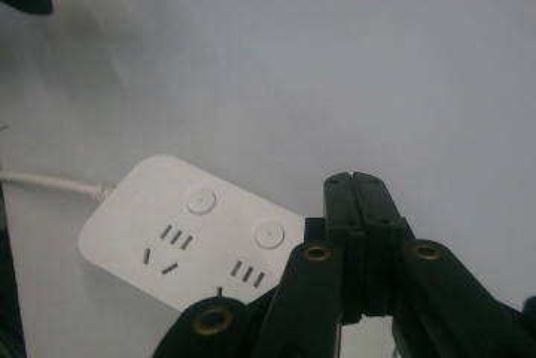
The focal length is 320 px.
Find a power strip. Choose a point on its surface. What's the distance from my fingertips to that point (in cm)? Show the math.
Where the fingertips would meet: pixel (340, 197), depth ≈ 11.2 cm
Power strip: pixel (195, 240), depth ≈ 16.7 cm
Forward = object depth - fingertip depth = 16.7 - 11.2 = 5.5 cm
Right of the fingertips ≈ -7.0 cm
Down from the fingertips ≈ 2.6 cm
Total distance = √(forward² + right² + down²) = √(5.5² + (-7.0)² + 2.6²) = 9.3 cm
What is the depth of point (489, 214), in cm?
22.0
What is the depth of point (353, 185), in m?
0.097
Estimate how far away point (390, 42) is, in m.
0.299
